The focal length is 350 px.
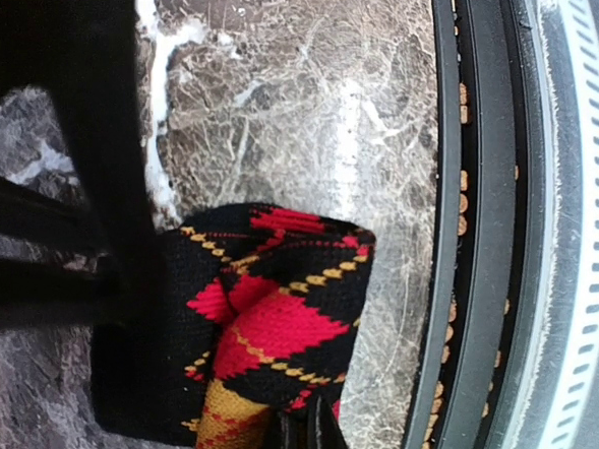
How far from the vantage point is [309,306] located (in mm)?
72

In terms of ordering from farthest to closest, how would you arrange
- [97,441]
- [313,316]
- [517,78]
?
[517,78], [97,441], [313,316]

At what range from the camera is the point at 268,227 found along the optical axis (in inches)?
3.86

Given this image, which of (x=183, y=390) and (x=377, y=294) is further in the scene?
(x=377, y=294)

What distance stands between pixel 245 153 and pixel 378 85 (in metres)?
0.053

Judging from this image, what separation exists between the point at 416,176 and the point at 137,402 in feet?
0.386

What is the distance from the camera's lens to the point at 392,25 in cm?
11.5

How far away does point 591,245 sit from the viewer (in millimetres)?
131

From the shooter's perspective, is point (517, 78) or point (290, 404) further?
point (517, 78)

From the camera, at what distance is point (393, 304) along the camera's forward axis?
0.378ft

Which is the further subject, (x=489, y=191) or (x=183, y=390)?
(x=489, y=191)

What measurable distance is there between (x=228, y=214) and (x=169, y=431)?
7.0 centimetres

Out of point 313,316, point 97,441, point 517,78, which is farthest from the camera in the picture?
point 517,78

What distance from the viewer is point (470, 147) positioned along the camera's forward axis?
12.6cm

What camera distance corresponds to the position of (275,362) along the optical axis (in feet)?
0.243

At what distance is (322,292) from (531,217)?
4.33 inches

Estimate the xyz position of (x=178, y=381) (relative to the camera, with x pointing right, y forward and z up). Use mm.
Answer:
(-34, 88, -45)

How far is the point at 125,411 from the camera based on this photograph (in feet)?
0.292

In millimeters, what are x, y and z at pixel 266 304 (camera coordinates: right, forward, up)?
(-7, 75, -18)

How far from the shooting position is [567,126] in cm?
12.8

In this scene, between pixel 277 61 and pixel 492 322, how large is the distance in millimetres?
128

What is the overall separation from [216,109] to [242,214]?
0.035 m

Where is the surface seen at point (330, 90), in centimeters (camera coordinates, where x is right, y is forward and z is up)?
(1.0, 11.1, 4.5)
